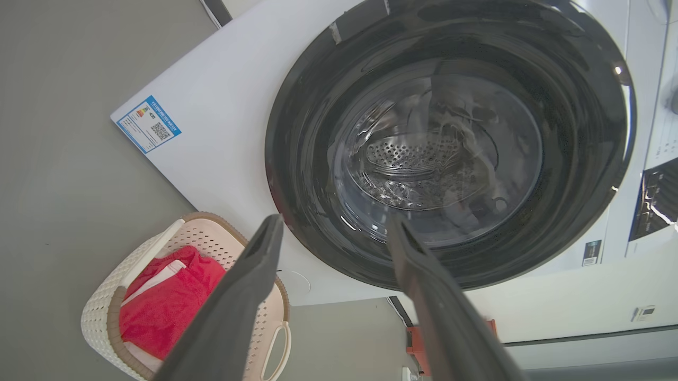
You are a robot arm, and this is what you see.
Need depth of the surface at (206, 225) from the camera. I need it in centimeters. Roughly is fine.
43 cm

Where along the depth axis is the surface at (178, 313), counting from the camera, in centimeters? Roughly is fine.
38 cm

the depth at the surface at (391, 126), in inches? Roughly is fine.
15 in

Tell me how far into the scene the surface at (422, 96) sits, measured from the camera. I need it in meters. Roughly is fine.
0.34 m

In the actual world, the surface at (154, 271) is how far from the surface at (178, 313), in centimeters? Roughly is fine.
8 cm

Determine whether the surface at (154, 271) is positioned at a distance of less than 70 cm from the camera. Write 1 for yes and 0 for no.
1

